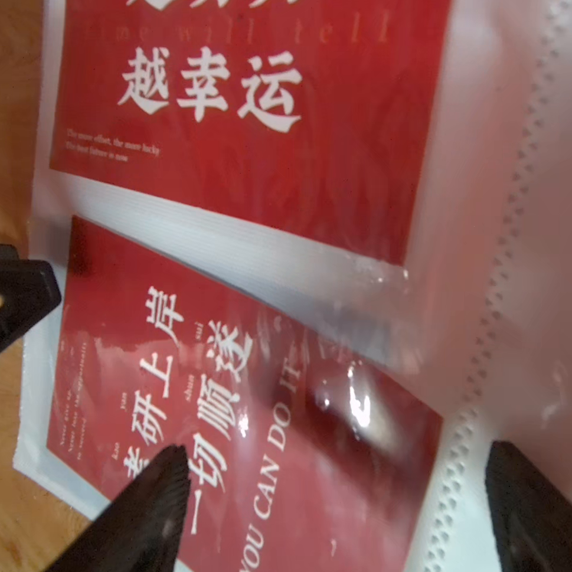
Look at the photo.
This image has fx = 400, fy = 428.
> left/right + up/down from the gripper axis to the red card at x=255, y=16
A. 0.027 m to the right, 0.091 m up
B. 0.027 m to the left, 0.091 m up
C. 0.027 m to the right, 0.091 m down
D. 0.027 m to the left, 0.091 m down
B
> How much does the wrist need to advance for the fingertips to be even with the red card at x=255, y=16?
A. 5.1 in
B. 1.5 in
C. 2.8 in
C
